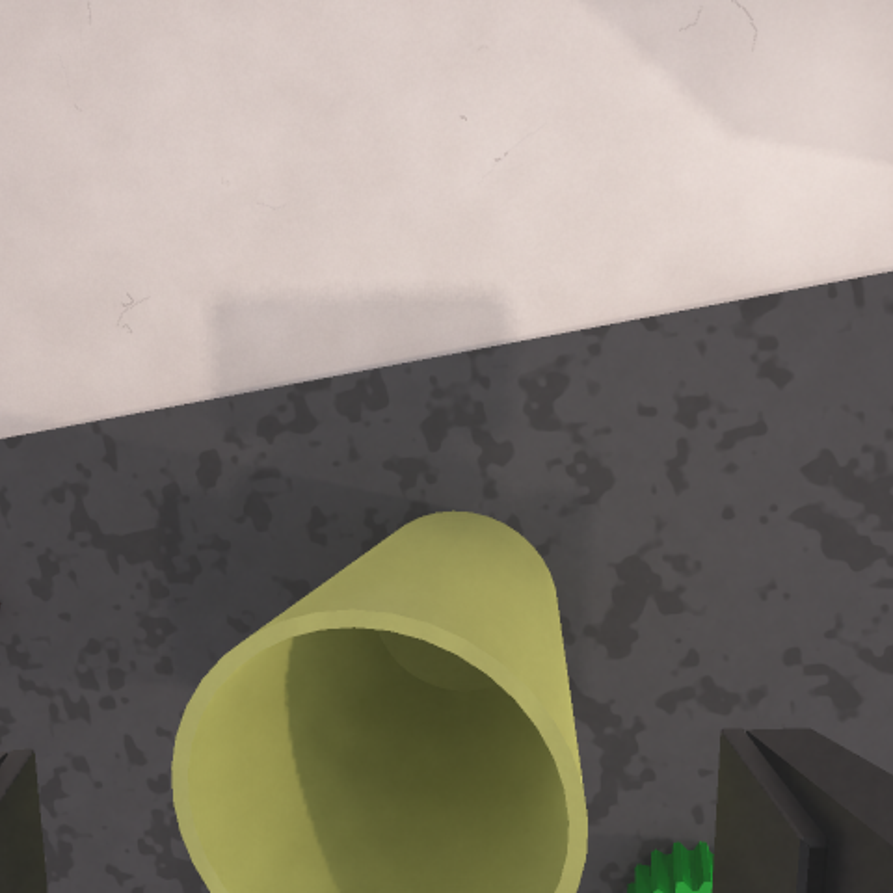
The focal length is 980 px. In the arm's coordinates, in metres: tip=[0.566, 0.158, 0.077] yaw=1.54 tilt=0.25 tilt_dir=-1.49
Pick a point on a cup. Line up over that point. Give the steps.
Cup: at (393, 730)
Where the gripper would land: (534, 446)
Offset right in the picture ≈ -0.029 m
Offset up in the picture ≈ -0.063 m
Picture right, in the arm's axes = (cos(yaw), sin(yaw)) = (cos(1.54), sin(1.54)) = (0.031, 1.000)
Picture up, in the arm's axes = (-sin(yaw), cos(yaw)) = (-1.000, 0.031)
Move = offset right × picture right + offset up × picture up = -0.029 × (0.031, 1.000) + (-0.063) × (-1.000, 0.031) = (0.062, -0.031) m
Target = tip + move = (0.566, 0.158) + (0.062, -0.031) = (0.628, 0.127) m
Distance to move = √(0.062² + (-0.031)²) = 0.069 m
Lined up before the move (within 0.02 m)? 0.069 ≥ 0.02, so no
